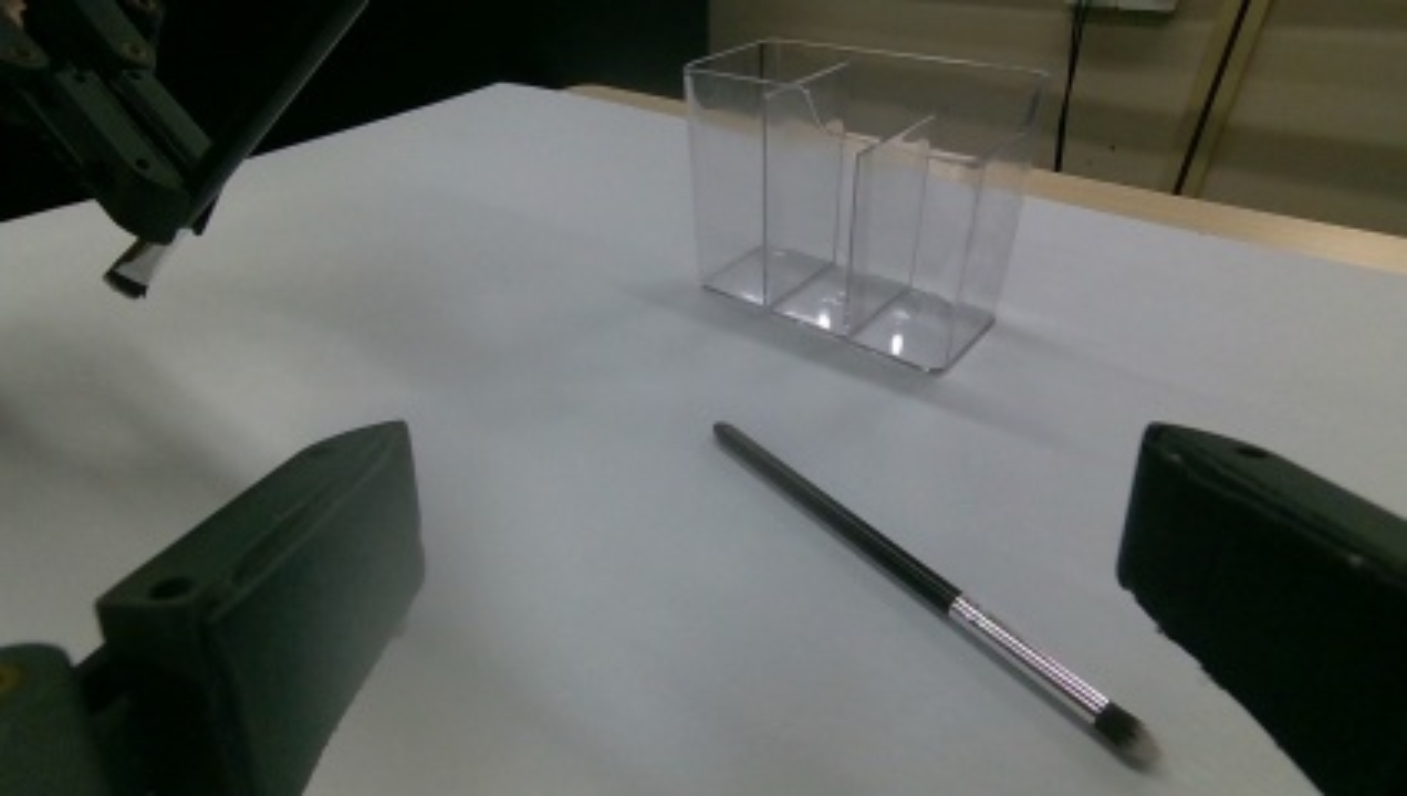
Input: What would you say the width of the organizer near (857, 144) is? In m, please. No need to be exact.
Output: I'd say 0.13 m.
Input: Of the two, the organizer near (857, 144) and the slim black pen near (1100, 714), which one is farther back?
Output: Looks like the organizer.
